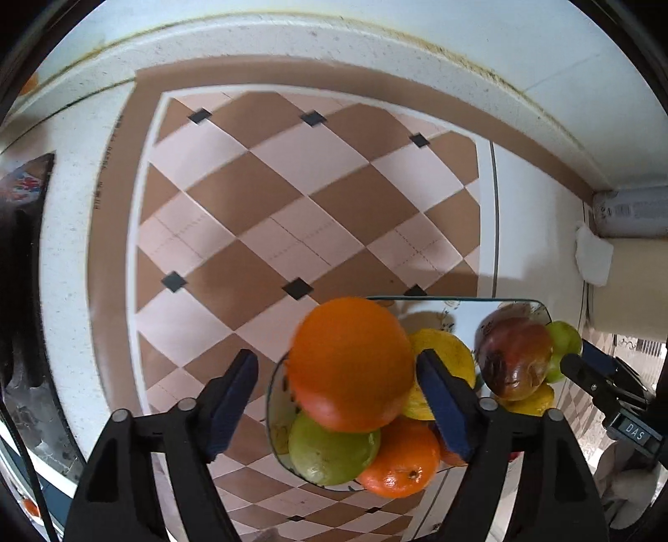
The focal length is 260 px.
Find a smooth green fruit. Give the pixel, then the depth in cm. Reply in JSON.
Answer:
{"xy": [334, 455], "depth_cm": 11.1}

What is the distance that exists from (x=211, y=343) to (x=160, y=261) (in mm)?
65

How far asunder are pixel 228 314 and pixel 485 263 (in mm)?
203

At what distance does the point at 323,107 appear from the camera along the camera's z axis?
0.153 meters

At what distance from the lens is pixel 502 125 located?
0.185 m

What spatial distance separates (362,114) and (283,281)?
0.443 ft

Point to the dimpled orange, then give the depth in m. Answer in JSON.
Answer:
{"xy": [353, 365], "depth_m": 0.093}

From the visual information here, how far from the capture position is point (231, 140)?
143mm

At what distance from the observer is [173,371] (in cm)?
14.7

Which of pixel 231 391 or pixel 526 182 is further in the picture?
pixel 526 182

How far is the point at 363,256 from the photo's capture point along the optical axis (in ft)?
0.552

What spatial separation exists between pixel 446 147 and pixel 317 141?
10.7cm

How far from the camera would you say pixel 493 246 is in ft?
0.629

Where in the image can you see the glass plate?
(274, 402)

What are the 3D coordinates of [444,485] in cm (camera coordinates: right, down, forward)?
(13.0, 24.2, 21.2)

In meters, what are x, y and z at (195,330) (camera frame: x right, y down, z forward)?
(-0.093, 0.031, 0.149)

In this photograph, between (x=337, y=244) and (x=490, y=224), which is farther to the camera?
(x=490, y=224)

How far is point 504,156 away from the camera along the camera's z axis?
190 mm

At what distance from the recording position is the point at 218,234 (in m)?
0.148

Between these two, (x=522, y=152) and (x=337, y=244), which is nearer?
(x=337, y=244)
